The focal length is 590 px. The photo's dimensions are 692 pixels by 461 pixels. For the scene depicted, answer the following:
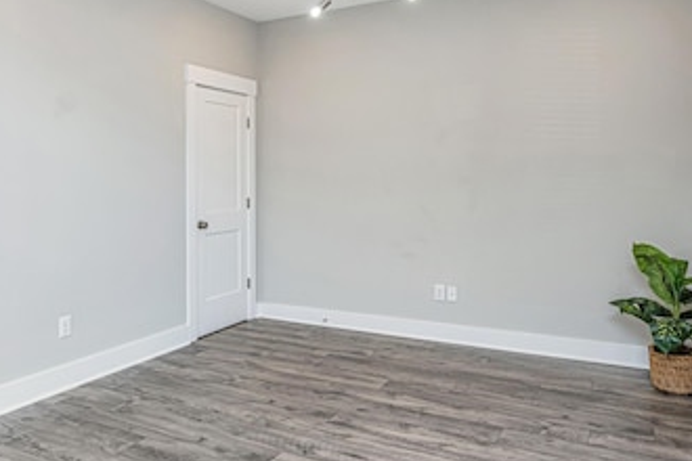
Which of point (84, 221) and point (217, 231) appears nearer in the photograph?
point (84, 221)

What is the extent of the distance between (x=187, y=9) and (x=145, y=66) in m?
0.71

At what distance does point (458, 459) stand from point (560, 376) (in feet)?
4.97

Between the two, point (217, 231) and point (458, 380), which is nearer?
point (458, 380)

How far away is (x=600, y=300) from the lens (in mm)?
4408

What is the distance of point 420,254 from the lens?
195 inches

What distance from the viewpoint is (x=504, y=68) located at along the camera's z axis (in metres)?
4.55

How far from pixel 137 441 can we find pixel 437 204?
2.89 meters

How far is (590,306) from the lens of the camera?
4.44 m

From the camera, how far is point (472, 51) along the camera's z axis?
4.64 meters

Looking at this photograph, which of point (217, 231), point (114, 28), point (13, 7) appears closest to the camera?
point (13, 7)

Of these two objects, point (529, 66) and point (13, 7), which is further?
point (529, 66)

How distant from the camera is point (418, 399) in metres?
3.65

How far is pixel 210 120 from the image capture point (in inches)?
190

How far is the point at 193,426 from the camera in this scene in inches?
124

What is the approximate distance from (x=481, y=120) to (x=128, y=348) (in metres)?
3.11

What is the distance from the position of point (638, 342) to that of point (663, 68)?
187cm

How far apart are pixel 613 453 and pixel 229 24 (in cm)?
416

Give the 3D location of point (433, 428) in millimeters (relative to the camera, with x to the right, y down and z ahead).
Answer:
(438, 1033, 3241)

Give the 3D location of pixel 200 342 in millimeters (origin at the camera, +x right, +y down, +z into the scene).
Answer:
(-1181, 888, 4702)

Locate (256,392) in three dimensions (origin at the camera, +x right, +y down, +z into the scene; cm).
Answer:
(-56, 99, 367)

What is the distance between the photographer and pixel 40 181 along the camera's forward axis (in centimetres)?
338

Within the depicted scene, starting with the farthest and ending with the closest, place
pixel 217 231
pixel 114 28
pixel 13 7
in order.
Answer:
pixel 217 231 > pixel 114 28 > pixel 13 7
